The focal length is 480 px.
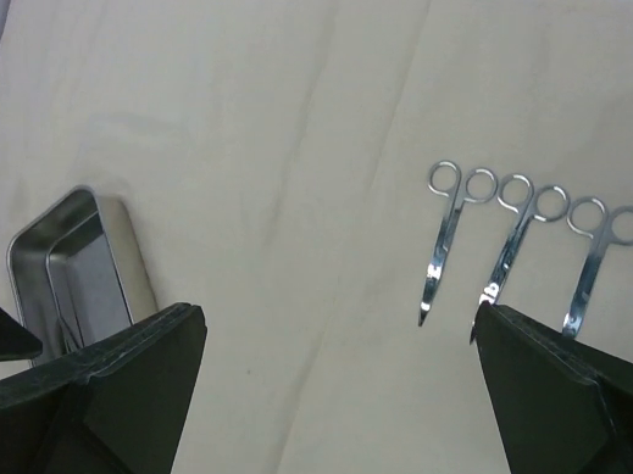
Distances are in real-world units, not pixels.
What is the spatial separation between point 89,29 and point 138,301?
0.364 m

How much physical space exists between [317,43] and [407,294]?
0.831 feet

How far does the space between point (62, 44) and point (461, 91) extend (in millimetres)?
524

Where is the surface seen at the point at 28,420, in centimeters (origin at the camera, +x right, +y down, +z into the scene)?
(-4.0, 2.6, 6.8)

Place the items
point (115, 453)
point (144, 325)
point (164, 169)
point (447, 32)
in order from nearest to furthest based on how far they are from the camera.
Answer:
point (115, 453), point (144, 325), point (447, 32), point (164, 169)

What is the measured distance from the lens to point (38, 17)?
66.6 centimetres

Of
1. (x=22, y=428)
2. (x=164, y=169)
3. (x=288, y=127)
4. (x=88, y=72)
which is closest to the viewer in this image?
(x=22, y=428)

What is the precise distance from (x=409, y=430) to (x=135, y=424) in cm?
31.7

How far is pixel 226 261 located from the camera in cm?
47.7

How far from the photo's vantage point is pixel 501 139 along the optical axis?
14.67 inches

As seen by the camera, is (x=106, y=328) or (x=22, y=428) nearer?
(x=22, y=428)

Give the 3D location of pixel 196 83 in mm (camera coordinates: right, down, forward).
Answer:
(-127, -164, 523)

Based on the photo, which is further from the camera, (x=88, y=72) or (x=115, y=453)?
(x=88, y=72)

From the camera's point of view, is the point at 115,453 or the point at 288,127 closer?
the point at 115,453

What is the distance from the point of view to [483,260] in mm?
367

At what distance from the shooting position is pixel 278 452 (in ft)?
1.393

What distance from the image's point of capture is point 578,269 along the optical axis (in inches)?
13.22

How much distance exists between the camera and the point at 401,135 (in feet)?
1.347

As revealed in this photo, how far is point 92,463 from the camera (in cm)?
8.4

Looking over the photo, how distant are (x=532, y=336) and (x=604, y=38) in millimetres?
340

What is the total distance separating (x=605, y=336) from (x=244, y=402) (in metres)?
0.308

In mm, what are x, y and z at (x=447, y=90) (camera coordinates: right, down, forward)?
(109, -122, 398)

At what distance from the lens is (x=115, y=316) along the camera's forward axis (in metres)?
0.534
